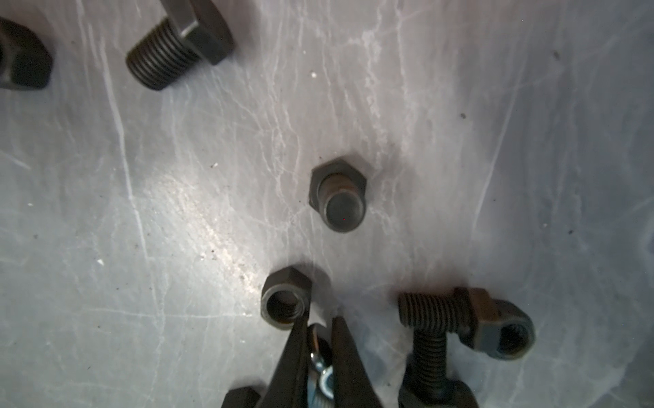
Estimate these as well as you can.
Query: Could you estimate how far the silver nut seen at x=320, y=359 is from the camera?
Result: 8.2 centimetres.
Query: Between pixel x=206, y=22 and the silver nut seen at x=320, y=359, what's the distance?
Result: 11.1 centimetres.
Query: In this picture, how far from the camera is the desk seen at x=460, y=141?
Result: 9.3 centimetres.
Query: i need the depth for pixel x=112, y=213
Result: 10.0 centimetres.
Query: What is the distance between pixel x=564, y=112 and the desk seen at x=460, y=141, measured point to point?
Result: 4.1 centimetres.
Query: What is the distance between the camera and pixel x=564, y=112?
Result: 9.0 centimetres.
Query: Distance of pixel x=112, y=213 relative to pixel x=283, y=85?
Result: 9.0 centimetres.
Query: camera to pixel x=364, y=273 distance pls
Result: 10.4 centimetres.
